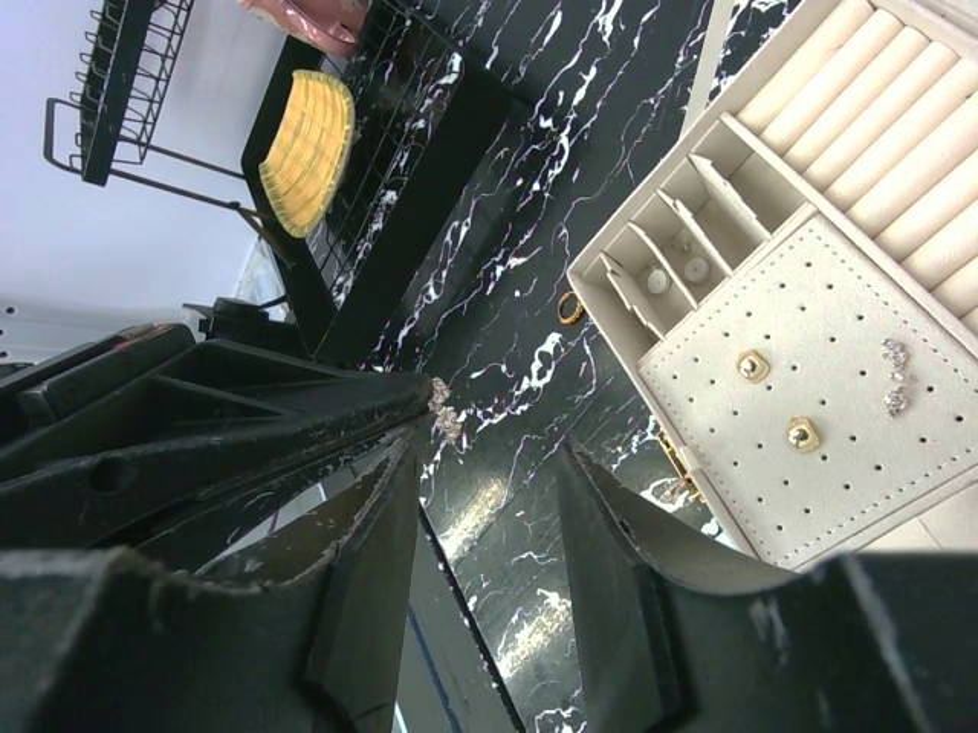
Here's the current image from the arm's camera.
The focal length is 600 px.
Need the left-right offset of the gold stud near (803, 435) wrt the fingertips. A rough figure will do.
=> Right by 12 cm
Determine the axial distance between the fingertips and the gold stud near (803, 435). A rough figure will do.
=> About 4 cm
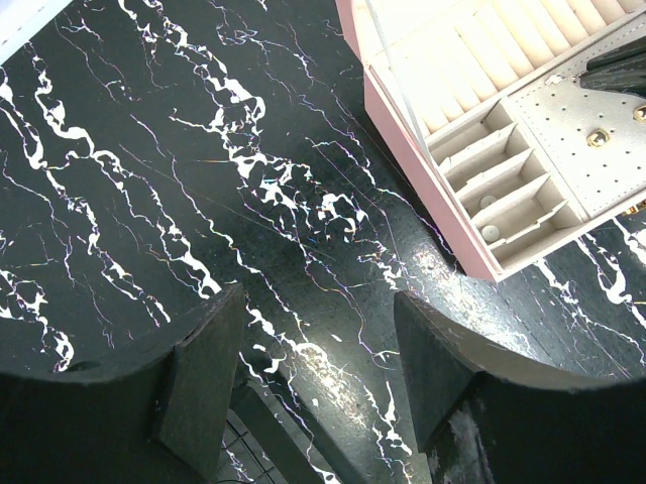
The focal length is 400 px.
Need the left-right offset of the gold stud near (600, 136) wrt the fingertips. A rough figure will do.
=> Right by 18 cm
Determine the axial distance between the fingertips and the gold stud near (600, 136). A rough figure will do.
=> About 13 cm
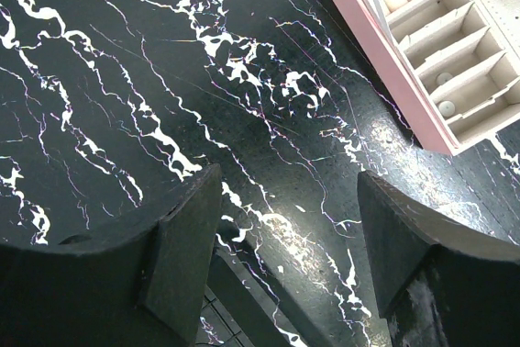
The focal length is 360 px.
Need the left-right offset of the box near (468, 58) wrt the fingertips. A rough figure will do.
=> Right by 13 cm
Determine the axial distance between the fingertips and the box. A rough figure will do.
=> About 14 cm
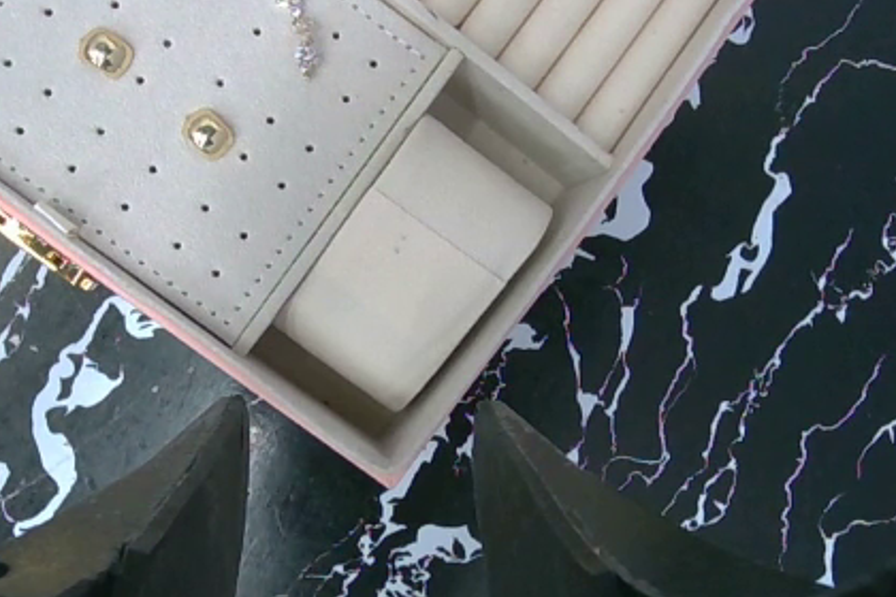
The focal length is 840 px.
Need the left-right offset of the gold stud near (205, 128) wrt the fingertips. A rough figure will do.
=> Left by 4 cm
Determine the axial distance between the fingertips and the gold stud near (205, 128). A rough figure will do.
=> About 9 cm
